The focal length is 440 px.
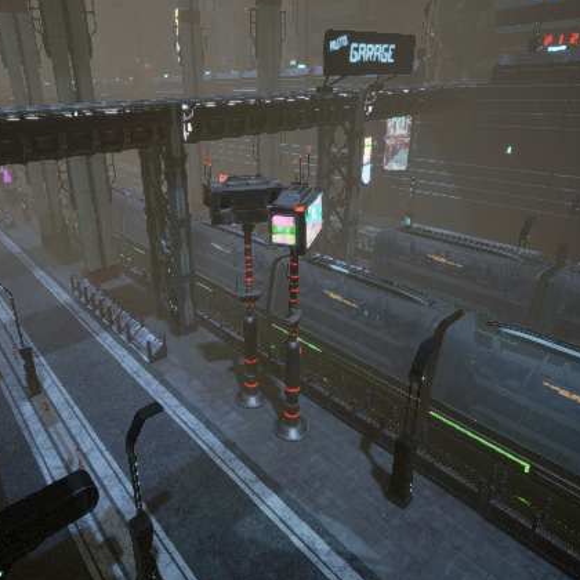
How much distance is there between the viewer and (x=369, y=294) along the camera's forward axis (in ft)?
86.2

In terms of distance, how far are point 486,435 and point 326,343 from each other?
674cm

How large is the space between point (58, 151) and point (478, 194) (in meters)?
32.8

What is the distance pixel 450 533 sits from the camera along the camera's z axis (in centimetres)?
1458

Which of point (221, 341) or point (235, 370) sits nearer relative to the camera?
point (235, 370)

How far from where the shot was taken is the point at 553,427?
636 inches

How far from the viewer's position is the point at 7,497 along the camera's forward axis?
14389mm

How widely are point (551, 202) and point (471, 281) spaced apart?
16037 mm

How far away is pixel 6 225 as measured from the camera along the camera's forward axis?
40175 mm

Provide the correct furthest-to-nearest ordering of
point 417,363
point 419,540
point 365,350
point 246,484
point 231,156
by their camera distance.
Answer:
point 231,156, point 365,350, point 246,484, point 419,540, point 417,363

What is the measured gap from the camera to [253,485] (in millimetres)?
15570

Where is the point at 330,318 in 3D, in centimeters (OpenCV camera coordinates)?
(194, 135, 2307)

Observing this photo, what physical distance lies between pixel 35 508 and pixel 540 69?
38442mm

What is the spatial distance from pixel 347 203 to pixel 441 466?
18.6m

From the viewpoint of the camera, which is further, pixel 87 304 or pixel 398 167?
pixel 398 167

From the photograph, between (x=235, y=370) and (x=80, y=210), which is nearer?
(x=235, y=370)

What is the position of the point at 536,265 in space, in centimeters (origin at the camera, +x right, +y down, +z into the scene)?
(1716, -190, 3379)

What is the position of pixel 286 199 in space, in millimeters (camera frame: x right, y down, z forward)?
(-152, -2780, 13332)

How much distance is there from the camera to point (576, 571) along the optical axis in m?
13.6

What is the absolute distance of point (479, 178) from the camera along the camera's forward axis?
37.4 metres

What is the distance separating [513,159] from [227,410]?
29742 millimetres

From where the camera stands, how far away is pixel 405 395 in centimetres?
1773

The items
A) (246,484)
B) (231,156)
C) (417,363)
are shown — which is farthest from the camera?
(231,156)
